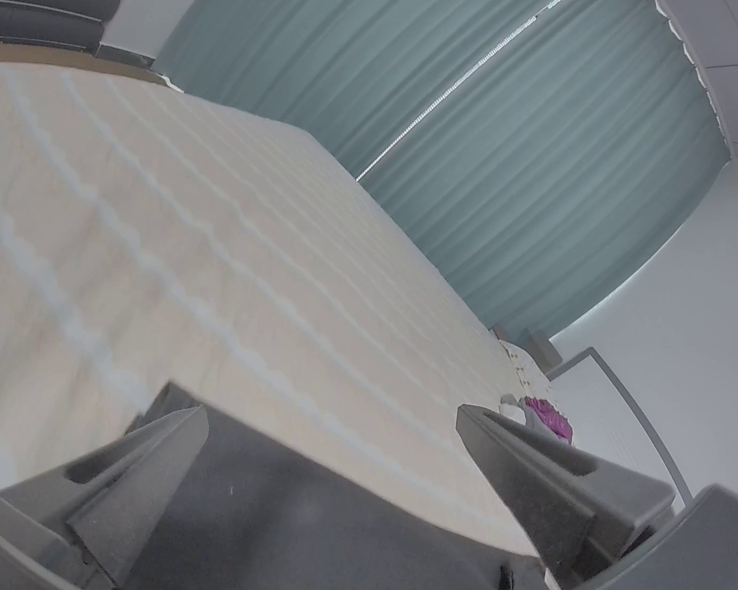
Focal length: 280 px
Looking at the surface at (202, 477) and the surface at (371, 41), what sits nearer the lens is the surface at (202, 477).
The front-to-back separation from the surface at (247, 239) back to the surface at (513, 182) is 112.9 cm.
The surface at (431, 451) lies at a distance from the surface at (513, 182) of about 155.2 cm.
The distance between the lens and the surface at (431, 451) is 31.7 cm.
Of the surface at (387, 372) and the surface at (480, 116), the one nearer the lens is the surface at (387, 372).
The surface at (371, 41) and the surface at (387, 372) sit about 163.4 cm from each other.
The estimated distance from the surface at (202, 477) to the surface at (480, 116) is 170.7 cm.
